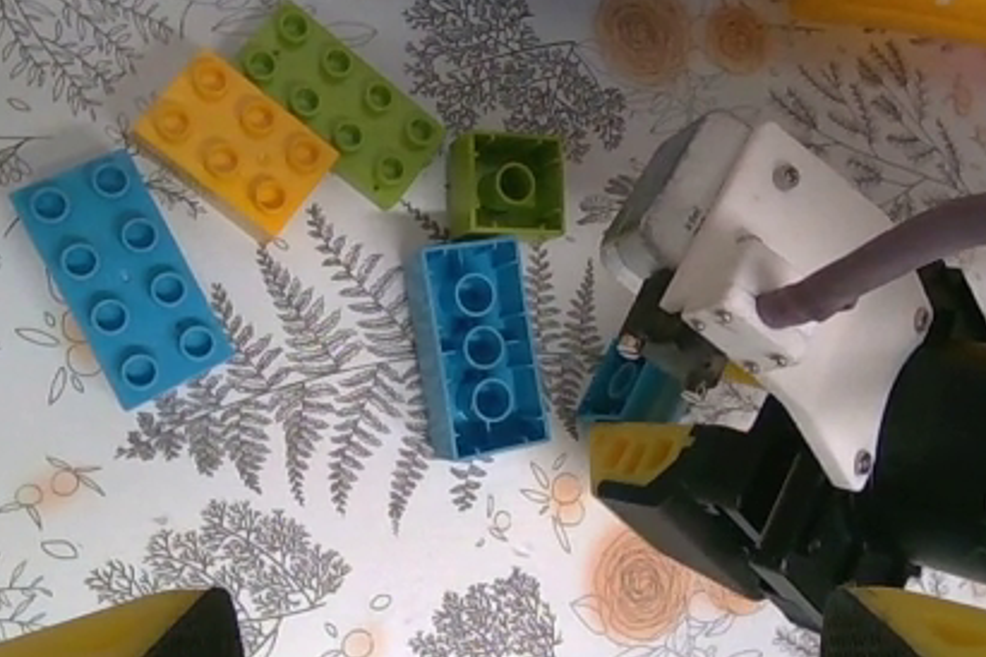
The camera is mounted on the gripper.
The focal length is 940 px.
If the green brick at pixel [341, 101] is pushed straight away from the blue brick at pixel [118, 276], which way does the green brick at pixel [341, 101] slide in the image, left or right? Right
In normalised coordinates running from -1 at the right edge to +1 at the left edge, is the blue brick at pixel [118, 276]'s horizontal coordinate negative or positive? Positive
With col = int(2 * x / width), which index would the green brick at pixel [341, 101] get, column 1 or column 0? Column 0
